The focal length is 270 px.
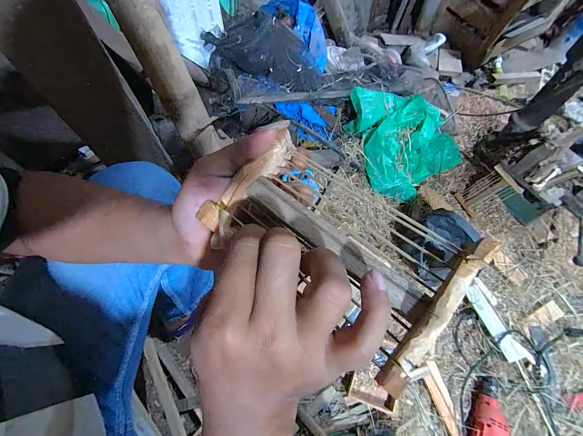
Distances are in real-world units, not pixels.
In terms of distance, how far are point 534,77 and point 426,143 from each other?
0.91 metres

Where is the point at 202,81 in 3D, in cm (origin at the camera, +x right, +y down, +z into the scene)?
(-28.1, -43.2, 84.5)

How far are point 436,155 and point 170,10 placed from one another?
0.93m

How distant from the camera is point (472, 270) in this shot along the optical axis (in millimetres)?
147

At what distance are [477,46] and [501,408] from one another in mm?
1414

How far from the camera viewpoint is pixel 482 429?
633mm

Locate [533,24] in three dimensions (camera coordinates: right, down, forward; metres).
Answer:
(1.103, -0.882, 1.222)

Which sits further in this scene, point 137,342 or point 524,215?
point 524,215

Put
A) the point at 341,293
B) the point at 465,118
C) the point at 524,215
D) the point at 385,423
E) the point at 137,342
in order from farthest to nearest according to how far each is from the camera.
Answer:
the point at 465,118
the point at 524,215
the point at 385,423
the point at 137,342
the point at 341,293

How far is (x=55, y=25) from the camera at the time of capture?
0.52 meters

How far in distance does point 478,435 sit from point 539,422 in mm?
181

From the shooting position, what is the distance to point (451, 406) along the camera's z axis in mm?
680

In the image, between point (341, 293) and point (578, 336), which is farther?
point (578, 336)

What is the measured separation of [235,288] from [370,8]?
1.58 meters

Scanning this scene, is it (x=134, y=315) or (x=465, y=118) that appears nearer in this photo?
(x=134, y=315)

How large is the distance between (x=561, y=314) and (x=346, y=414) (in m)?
0.68

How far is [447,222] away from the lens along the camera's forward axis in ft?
2.21

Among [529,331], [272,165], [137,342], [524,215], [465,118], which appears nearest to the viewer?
[272,165]

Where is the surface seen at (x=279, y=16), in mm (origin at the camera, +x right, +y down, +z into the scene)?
(-47, -809, 1075)

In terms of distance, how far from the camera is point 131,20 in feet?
1.56

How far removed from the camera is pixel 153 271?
1.369 feet

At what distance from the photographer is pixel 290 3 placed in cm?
106.6

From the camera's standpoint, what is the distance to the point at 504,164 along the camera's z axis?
2.567 feet
